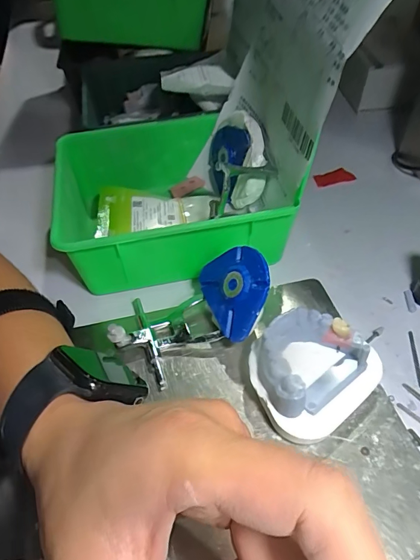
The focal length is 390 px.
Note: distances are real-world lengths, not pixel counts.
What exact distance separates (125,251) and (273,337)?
0.12 m

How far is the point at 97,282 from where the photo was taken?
11.91 inches

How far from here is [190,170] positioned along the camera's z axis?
39.5 cm

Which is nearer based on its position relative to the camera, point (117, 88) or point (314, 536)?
point (314, 536)

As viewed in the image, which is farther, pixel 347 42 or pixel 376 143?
pixel 376 143

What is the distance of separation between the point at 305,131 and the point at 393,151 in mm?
218

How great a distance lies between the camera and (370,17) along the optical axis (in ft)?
0.66

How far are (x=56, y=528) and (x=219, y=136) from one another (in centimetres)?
32.3

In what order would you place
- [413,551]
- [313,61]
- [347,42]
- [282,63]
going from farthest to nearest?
[282,63] → [313,61] → [347,42] → [413,551]

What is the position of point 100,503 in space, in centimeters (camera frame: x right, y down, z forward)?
(-3.4, 6.9, 11.6)

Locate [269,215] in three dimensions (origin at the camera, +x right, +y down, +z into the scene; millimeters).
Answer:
(40, -43, 276)

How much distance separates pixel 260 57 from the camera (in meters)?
0.31

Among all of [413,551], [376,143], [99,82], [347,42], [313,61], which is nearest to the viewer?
[413,551]

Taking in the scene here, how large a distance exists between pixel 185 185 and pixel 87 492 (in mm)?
314

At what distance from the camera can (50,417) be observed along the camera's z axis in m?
0.16

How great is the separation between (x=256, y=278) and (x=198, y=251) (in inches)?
2.43

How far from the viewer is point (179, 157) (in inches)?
15.07

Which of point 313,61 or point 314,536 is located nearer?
point 314,536

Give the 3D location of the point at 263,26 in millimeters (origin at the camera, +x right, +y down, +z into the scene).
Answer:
(38, -184, 305)

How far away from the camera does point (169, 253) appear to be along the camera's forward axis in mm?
289

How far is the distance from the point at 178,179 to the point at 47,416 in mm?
294

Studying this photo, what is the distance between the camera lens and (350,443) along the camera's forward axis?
22.5 centimetres

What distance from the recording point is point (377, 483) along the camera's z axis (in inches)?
8.27
